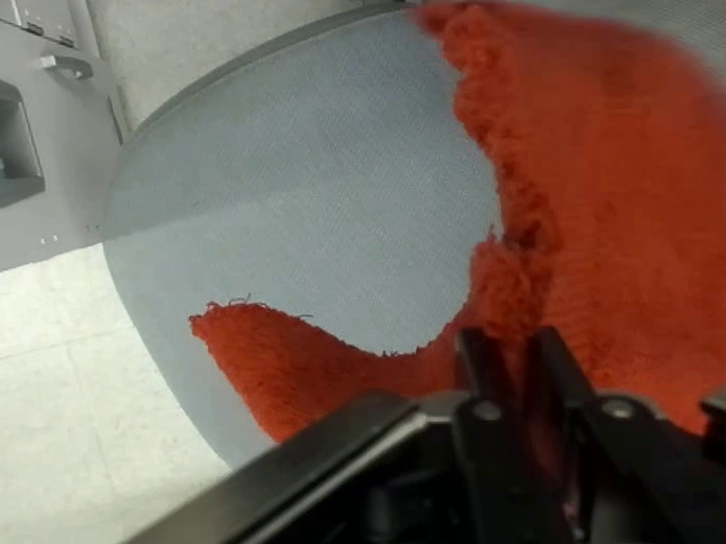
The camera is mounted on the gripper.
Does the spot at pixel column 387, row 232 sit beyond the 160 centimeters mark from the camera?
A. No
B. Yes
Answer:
A
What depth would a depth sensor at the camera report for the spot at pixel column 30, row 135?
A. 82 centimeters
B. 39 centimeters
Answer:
A
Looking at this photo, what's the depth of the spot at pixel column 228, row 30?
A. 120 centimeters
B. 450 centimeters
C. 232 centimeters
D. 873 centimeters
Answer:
A
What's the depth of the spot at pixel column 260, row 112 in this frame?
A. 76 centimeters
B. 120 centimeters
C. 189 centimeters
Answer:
A
